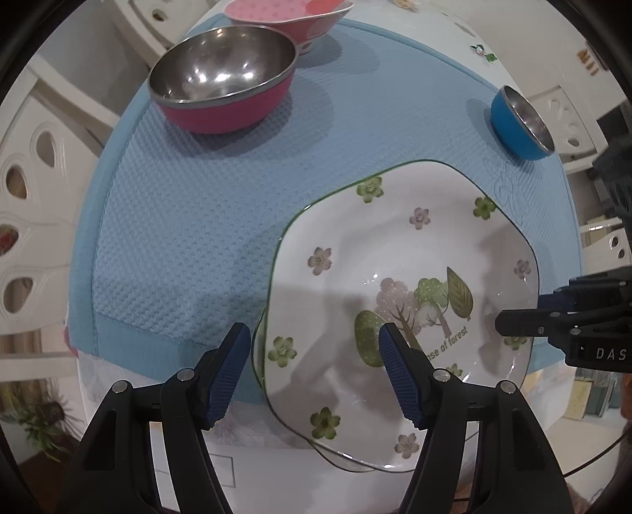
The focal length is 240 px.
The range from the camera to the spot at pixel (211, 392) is 6.5 cm.
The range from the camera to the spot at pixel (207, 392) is 6.3 cm.
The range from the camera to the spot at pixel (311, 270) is 11.4 cm.
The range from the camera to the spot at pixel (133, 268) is 14.6 cm.
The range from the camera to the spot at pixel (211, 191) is 16.3 cm.
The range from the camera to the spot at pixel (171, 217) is 15.6 cm.
